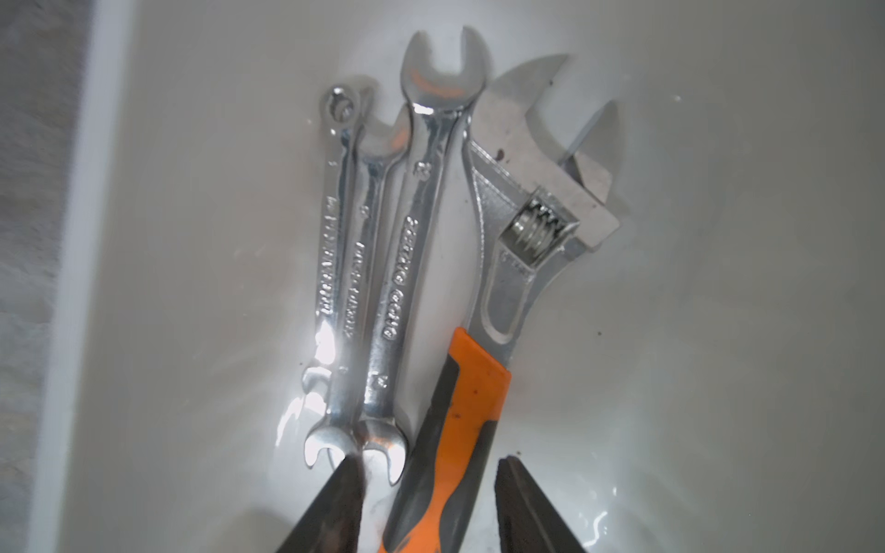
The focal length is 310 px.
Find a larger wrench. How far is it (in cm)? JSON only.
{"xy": [440, 97], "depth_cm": 10.0}
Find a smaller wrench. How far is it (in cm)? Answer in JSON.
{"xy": [382, 144], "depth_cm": 10.4}
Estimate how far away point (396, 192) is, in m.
0.108
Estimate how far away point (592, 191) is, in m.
0.103
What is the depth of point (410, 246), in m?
0.110
